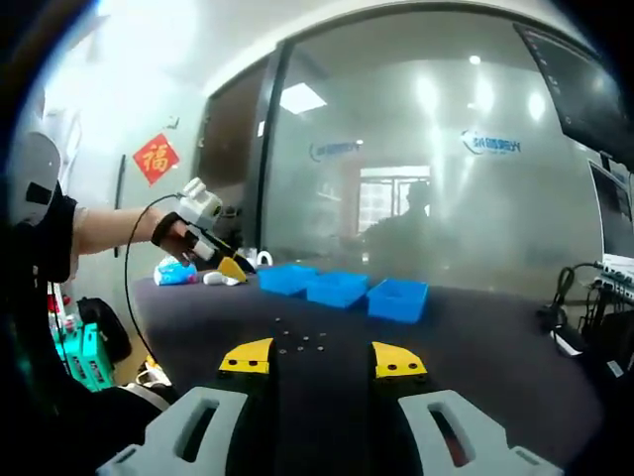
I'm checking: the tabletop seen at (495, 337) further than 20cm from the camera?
yes

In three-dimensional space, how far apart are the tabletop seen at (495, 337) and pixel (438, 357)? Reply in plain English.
It's about 14.8cm.

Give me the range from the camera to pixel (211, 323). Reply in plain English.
The camera is 32.8cm from pixel (211, 323).

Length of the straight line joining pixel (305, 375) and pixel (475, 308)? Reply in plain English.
Somewhere around 44.9cm.

